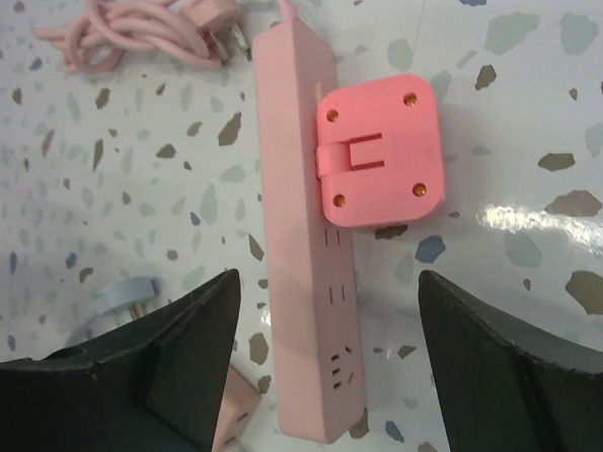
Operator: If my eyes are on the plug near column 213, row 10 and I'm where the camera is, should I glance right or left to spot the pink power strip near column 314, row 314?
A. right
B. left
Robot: A. right
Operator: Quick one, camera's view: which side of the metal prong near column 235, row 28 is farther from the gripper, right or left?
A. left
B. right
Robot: A. left
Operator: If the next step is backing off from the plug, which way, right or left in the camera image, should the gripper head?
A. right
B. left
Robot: A. right
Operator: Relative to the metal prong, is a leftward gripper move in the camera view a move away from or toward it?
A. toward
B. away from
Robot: A. toward
